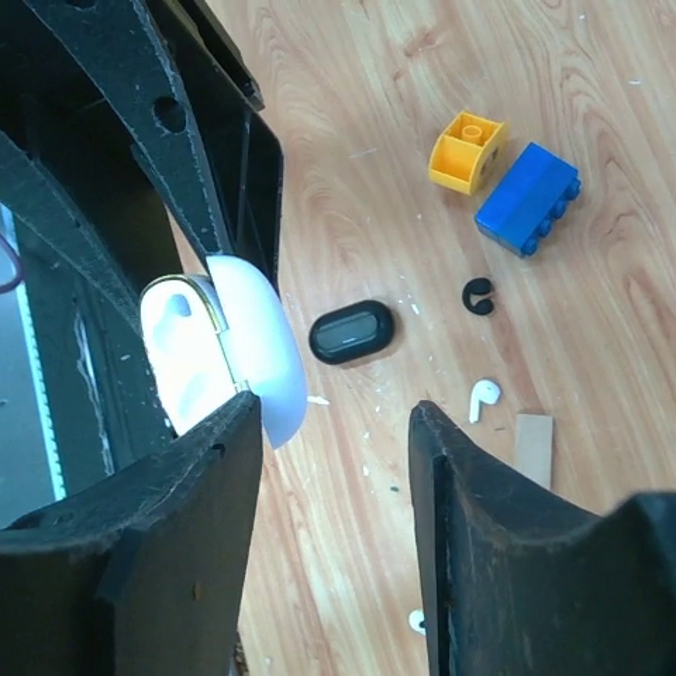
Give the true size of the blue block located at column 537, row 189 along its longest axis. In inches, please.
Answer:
2.6in.
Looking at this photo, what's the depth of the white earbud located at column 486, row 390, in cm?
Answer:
Around 41.9cm.
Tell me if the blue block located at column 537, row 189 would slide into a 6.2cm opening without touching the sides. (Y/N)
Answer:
Y
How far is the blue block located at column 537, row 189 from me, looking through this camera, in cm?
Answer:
I'd say 40.1cm.
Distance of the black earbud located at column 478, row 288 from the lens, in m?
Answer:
It's 0.431m away.
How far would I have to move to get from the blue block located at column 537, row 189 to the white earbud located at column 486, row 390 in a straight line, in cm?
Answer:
My estimate is 14.0cm.
